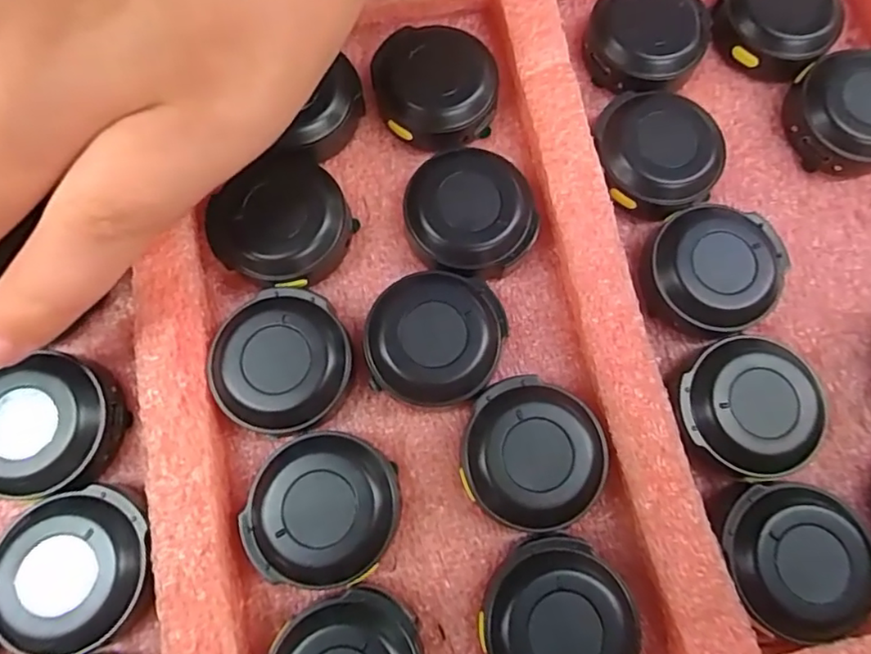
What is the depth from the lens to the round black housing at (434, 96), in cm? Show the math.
Opposite edges: (371, 86), (498, 86)
Physical span across the line of sight ≈ 3.1 cm
Span in the image = 498 - 371 = 127 px
Focal length ≈ 600 px
Depth = focal length × physical span / span in the image = 600 × 3.1 / 127 = 14.6 cm
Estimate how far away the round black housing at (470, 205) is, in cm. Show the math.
Opposite edges: (402, 211), (537, 212)
Physical span across the line of sight ≈ 3.1 cm
Span in the image = √((537 - 402)² + (212 - 211)²) = 135 px
Depth = focal length × physical span / span in the image = 600 × 3.1 / 135 = 13.8 cm
